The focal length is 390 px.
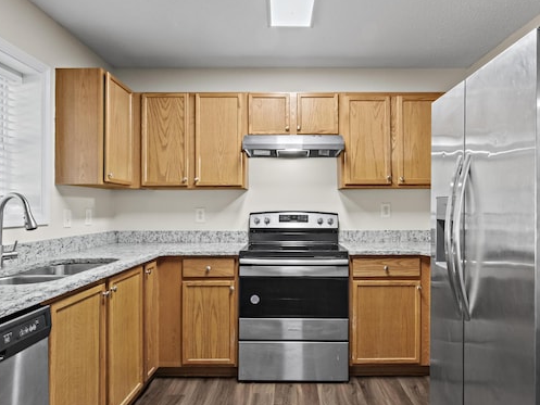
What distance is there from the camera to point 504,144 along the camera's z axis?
1181 millimetres

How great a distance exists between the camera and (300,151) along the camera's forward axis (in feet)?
10.4

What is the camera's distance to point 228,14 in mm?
2581

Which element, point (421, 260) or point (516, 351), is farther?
point (421, 260)

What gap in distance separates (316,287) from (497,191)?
5.87 ft

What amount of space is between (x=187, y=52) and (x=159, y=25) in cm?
47

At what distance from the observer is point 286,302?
9.32 ft

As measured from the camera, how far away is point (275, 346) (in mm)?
2817

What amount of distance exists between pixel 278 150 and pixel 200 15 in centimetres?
110

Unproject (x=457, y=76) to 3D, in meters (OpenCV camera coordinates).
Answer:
(1.72, -1.15, 3.46)

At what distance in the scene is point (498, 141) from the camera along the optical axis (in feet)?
4.00

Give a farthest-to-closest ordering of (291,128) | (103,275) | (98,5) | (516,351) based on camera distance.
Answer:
1. (291,128)
2. (98,5)
3. (103,275)
4. (516,351)

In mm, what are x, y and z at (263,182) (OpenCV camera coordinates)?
(-54, -177, 3550)

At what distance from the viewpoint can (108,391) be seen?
2.09 meters

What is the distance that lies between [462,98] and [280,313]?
1.93 meters

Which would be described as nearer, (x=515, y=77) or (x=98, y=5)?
(x=515, y=77)

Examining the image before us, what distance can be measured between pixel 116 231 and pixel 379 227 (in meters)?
2.38

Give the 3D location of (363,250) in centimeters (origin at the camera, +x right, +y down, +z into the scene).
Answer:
(70, 36, 287)

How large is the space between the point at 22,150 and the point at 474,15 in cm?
302

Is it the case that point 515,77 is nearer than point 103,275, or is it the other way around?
point 515,77

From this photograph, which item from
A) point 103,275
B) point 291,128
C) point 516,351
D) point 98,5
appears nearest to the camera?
point 516,351

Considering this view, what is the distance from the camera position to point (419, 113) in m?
3.18

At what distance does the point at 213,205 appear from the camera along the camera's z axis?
358cm
